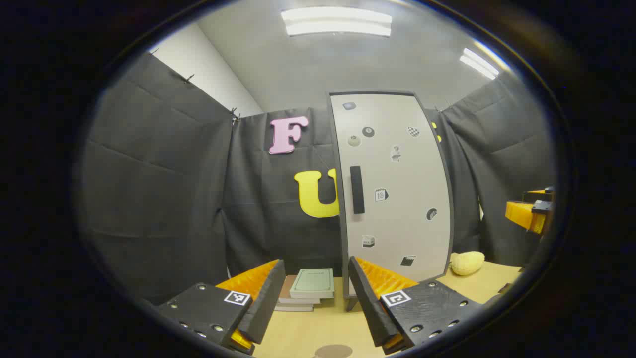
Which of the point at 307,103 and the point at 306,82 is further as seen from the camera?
the point at 307,103

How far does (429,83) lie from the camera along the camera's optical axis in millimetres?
1642

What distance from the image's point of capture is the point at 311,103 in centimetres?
261.7

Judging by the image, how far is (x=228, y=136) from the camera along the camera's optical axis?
1.116 metres

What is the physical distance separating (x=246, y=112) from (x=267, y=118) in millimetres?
1247

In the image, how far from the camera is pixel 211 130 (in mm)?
946

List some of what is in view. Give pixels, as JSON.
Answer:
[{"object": "round brown coaster", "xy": [333, 351]}]

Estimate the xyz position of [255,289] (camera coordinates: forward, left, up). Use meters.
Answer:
(0.084, 0.047, -0.092)

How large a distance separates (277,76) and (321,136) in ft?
5.987

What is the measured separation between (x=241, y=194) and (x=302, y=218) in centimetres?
43.8

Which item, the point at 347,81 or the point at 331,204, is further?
the point at 347,81

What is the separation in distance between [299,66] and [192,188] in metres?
2.240

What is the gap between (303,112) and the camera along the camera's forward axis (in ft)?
3.821

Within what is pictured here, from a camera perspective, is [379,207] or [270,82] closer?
[379,207]

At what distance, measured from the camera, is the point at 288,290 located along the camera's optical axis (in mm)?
563

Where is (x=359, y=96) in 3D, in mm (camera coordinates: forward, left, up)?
(546, -169, 390)

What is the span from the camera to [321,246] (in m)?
0.851

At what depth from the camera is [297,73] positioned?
1.889 meters
